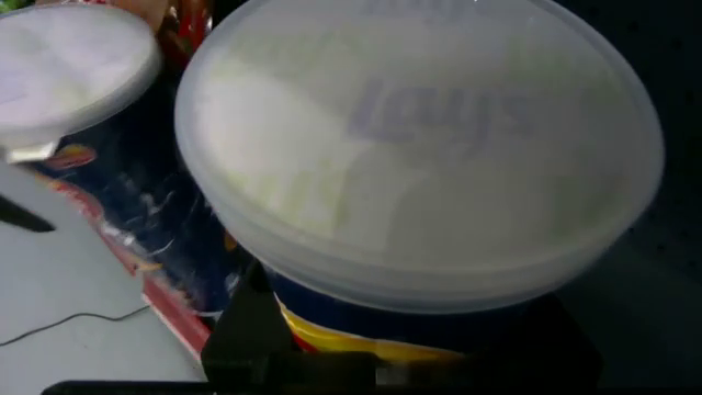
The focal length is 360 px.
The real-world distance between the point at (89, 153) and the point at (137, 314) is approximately 131.8 cm.
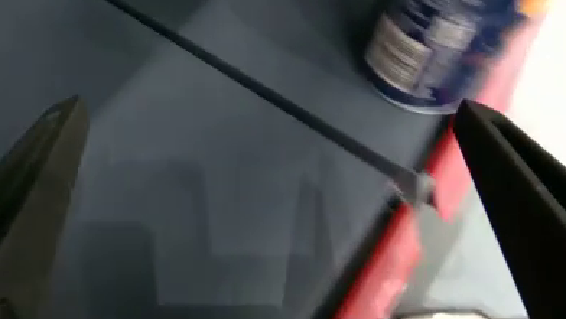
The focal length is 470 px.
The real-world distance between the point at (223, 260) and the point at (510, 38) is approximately 14.7 cm.
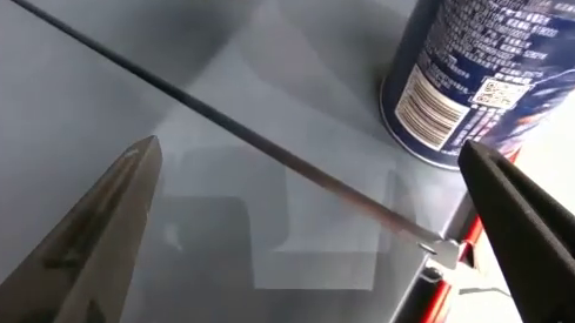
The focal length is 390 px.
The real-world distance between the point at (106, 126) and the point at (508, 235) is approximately 17.5 cm.
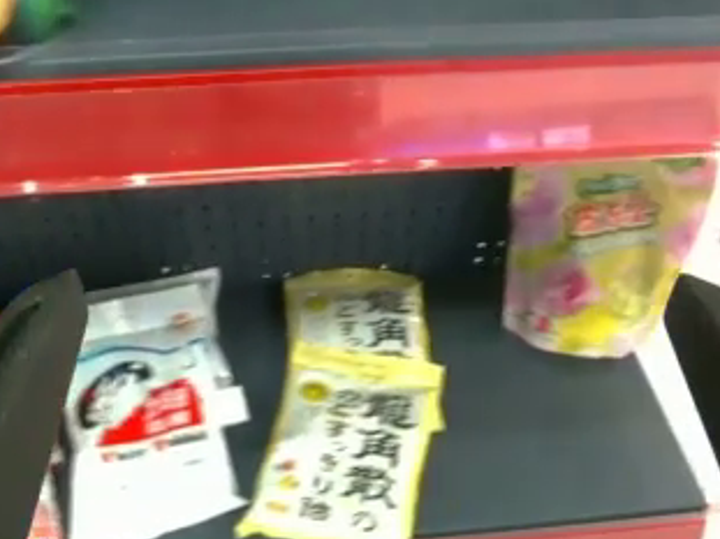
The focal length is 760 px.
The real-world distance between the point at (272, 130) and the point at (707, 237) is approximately 54.4 cm.
